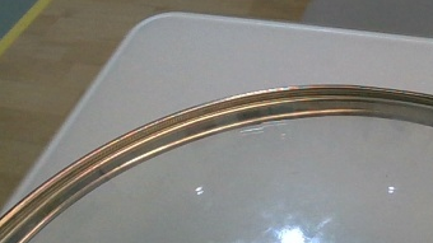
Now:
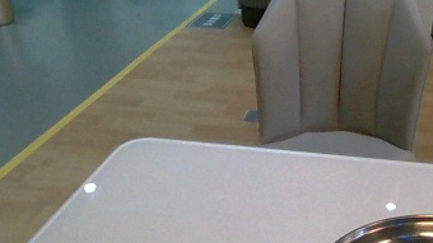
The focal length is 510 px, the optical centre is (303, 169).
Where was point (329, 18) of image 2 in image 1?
out of view
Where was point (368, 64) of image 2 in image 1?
out of view
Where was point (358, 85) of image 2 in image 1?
out of view
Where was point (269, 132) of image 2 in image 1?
out of view
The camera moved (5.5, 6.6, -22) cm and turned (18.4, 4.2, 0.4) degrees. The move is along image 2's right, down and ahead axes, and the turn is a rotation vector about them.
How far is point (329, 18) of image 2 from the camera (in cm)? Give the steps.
Match in image 1: out of view, so can't triangulate
Depth by eye ≈ 140.3 cm
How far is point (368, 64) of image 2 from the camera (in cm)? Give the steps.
Match in image 1: out of view, so can't triangulate
Depth by eye ≈ 142.0 cm
